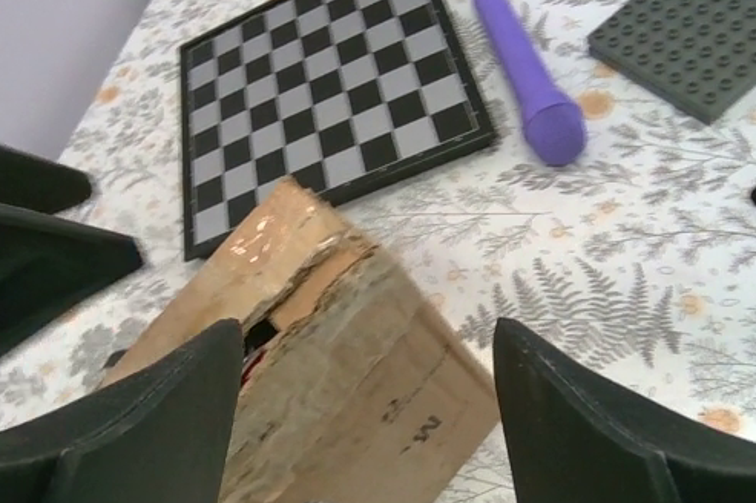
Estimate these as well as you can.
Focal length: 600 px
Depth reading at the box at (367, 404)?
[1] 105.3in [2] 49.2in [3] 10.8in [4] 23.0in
3
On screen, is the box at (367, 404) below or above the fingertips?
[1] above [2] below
2
